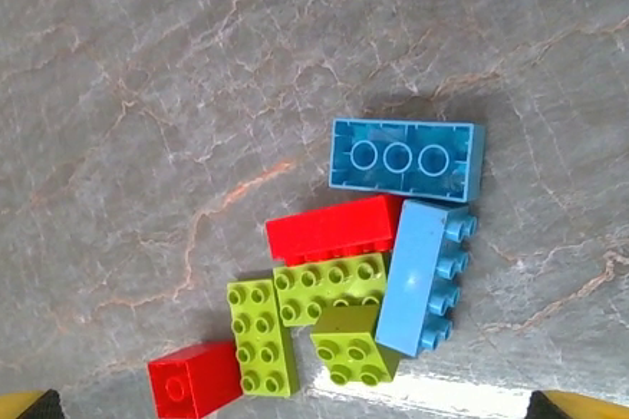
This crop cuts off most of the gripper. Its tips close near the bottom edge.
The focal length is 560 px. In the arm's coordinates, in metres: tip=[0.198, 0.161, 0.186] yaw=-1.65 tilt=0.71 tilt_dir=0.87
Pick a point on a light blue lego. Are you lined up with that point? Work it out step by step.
Light blue lego: pixel (404, 158)
Going straight down, the gripper lands at: (530, 266)
Offset right in the image ≈ -0.049 m
Offset up in the image ≈ 0.045 m
Image right, in the arm's axes = (cos(yaw), sin(yaw)) = (cos(-1.65), sin(-1.65)) = (-0.079, -0.997)
Image up, in the arm's axes = (-sin(yaw), cos(yaw)) = (0.997, -0.079)
Move = offset right × image right + offset up × image up = -0.049 × (-0.079, -0.997) + 0.045 × (0.997, -0.079) = (0.049, 0.045) m
New position = tip + move = (0.198, 0.161) + (0.049, 0.045) = (0.247, 0.206) m
Distance to move = √(0.049² + 0.045²) = 0.067 m
Lined up (within 0.02 m)? 0.067 ≥ 0.02, so no
